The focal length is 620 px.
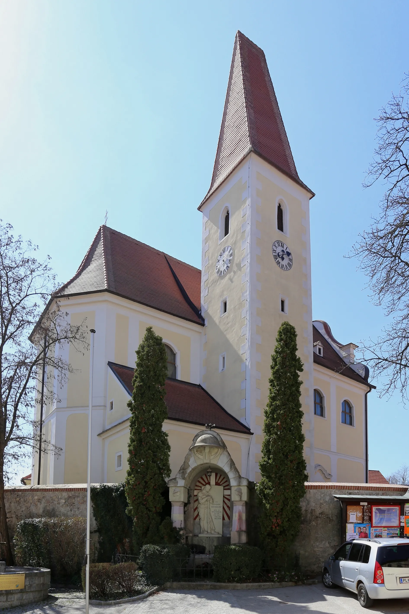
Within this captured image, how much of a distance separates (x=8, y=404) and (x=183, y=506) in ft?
19.7

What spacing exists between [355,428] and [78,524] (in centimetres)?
1843

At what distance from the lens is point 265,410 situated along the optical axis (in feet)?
54.7

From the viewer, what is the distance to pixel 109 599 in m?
13.4

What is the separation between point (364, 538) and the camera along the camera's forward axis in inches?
543

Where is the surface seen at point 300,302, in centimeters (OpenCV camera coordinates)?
(412, -19, 2652)

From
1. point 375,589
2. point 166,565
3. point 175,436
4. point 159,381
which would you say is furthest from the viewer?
point 175,436

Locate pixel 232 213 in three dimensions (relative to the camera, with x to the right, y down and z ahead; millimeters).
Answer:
(1230, -4091, 27031)

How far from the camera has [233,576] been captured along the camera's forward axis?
573 inches

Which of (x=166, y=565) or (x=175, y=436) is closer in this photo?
(x=166, y=565)

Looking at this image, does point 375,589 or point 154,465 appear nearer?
point 375,589

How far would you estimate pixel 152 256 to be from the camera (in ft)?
96.4

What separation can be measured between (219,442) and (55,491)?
210 inches

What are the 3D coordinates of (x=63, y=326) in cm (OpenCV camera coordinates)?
(-534, 76, 2359)

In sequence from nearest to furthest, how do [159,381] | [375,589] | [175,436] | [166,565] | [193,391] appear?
[375,589] → [166,565] → [159,381] → [175,436] → [193,391]

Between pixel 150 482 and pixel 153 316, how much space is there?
9.86 meters

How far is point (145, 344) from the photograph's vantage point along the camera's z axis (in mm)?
17703

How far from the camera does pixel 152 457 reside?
54.4ft

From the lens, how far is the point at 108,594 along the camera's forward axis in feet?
45.0

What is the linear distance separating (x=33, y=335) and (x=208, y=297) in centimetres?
816

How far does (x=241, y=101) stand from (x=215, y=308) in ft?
36.0

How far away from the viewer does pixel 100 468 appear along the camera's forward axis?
21531mm

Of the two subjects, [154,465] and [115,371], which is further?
[115,371]
